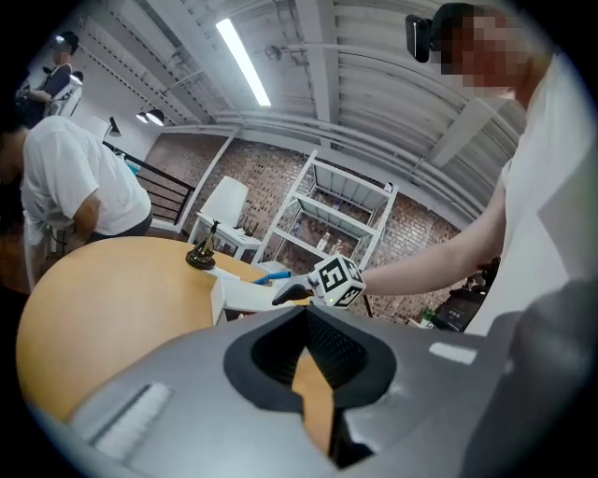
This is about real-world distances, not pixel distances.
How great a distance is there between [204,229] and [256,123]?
7.667ft

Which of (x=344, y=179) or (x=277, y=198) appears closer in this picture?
(x=344, y=179)

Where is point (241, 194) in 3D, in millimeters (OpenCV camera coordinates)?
(-257, -188, 577)

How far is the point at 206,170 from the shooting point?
8.395 ft

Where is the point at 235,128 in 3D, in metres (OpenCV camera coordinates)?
(-1.465, -2.493, 2.573)

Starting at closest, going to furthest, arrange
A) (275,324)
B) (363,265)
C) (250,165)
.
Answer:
1. (275,324)
2. (363,265)
3. (250,165)

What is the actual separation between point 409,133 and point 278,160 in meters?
2.196

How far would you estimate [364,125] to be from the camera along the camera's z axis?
65.87 inches

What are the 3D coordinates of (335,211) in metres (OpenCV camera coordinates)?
(0.362, -0.266, 1.398)

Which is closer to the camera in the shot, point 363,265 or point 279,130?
point 363,265

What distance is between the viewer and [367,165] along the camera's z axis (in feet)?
7.003

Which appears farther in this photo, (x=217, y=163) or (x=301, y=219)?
(x=217, y=163)

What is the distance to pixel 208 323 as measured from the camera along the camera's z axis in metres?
0.301

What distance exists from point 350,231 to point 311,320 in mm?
1932

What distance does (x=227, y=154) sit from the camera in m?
2.640

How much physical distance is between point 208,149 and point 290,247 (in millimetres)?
3213

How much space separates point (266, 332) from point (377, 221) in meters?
2.151

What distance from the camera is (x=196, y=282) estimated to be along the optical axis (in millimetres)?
433

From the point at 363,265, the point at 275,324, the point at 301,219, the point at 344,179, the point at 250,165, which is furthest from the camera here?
the point at 250,165

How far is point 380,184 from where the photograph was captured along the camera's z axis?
2076mm

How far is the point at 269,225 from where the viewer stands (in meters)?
2.299

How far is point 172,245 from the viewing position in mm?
554

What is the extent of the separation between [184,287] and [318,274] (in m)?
0.431
